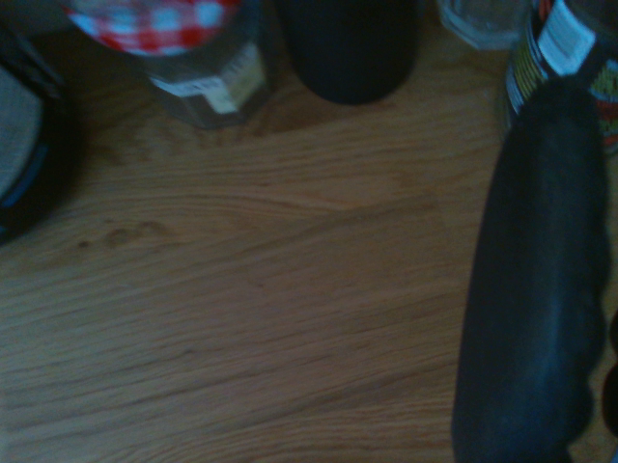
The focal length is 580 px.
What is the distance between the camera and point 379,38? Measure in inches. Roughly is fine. 11 inches.
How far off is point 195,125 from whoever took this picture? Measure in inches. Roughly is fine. 13 inches.
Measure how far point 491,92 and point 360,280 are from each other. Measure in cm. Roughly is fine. 13 centimeters.
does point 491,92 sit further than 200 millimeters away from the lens Yes.
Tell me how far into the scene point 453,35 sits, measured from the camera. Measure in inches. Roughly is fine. 13 inches.
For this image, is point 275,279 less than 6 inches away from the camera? No.
